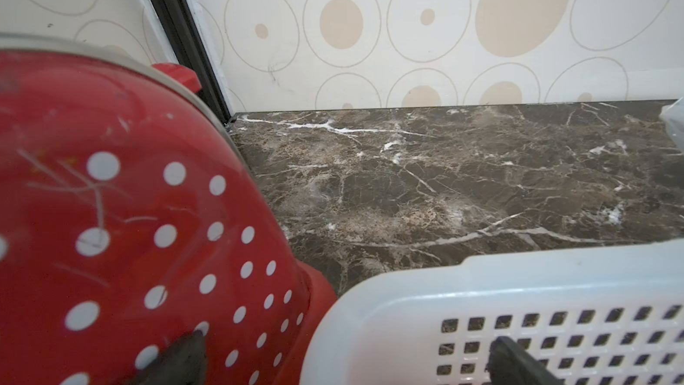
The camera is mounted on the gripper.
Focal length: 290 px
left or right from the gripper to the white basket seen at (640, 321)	Right
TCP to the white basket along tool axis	18 mm
